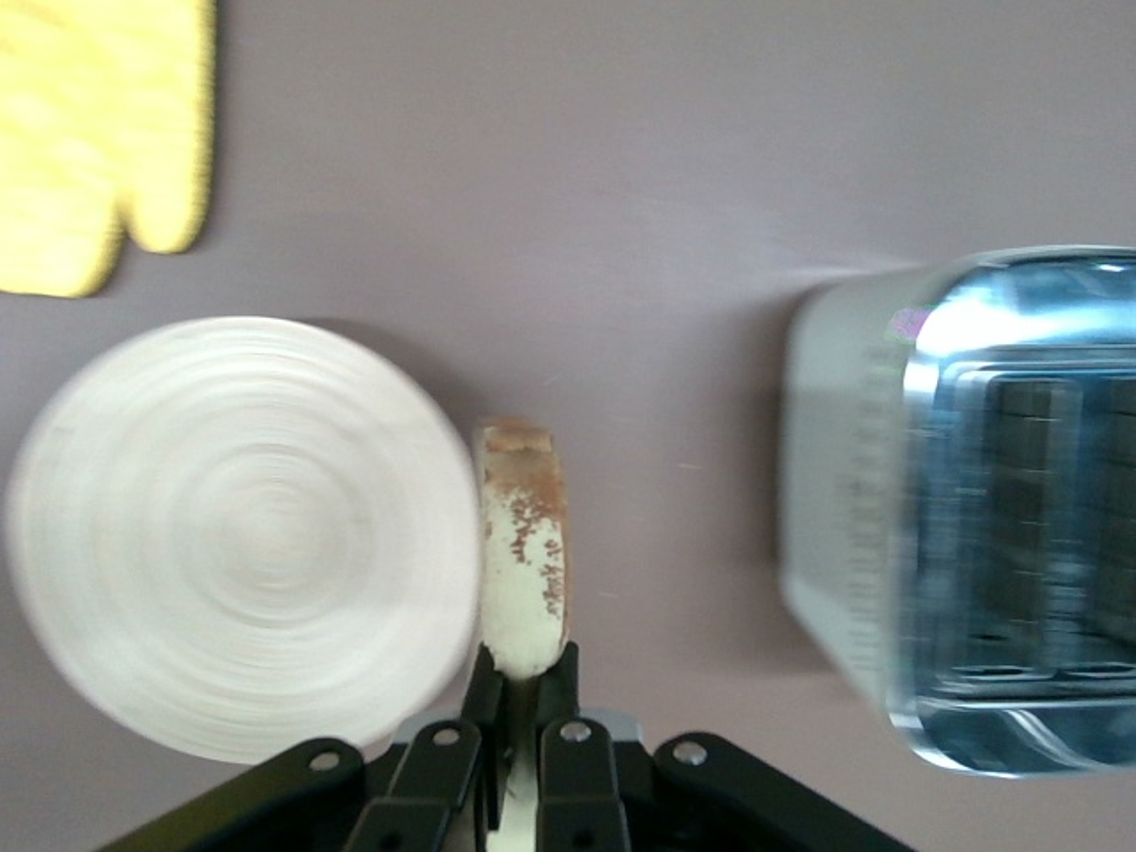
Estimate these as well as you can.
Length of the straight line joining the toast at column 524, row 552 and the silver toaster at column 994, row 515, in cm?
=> ~27.2 cm.
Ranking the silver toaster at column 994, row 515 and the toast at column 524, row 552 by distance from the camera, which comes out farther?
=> The silver toaster.
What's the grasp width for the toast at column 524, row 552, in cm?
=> ~1.9 cm.
